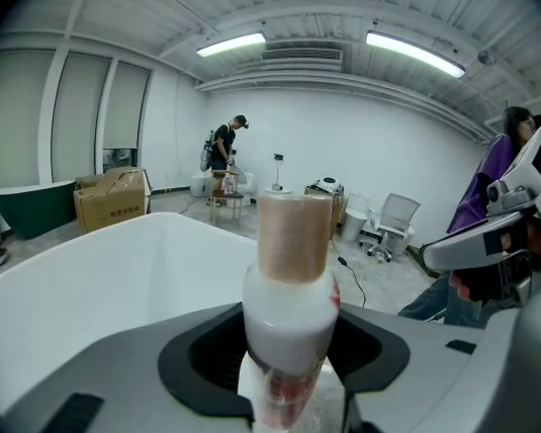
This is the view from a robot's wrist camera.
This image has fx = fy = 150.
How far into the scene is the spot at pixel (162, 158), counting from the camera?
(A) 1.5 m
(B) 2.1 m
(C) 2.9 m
(C)
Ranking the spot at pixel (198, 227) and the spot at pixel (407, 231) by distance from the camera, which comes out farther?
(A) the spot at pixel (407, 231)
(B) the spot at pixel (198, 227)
(A)
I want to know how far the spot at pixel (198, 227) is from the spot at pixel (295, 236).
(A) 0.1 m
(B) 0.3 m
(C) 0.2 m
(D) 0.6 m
(D)
